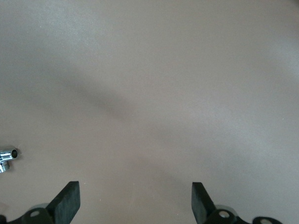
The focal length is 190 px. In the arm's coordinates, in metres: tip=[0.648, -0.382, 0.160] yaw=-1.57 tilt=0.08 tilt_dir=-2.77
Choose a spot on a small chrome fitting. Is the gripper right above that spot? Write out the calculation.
Small chrome fitting: at (1, 158)
Spot straight below the gripper: (138, 141)
Error right in the picture ≈ -0.226 m
Error up in the picture ≈ -0.020 m
Picture right, in the arm's axes = (cos(yaw), sin(yaw)) = (cos(-1.57), sin(-1.57)) = (0.001, -1.000)
Picture up, in the arm's axes = (-sin(yaw), cos(yaw)) = (1.000, 0.001)
Move = error right * picture right + error up * picture up = -0.226 * (0.001, -1.000) + (-0.020) * (1.000, 0.001) = (-0.020, 0.226) m
New position = tip + move = (0.648, -0.382) + (-0.020, 0.226) = (0.628, -0.156) m
Distance to move = sqrt((-0.020)^2 + 0.226^2) = 0.227 m
Lined up (within 0.02 m)? 0.227 >= 0.02, so no
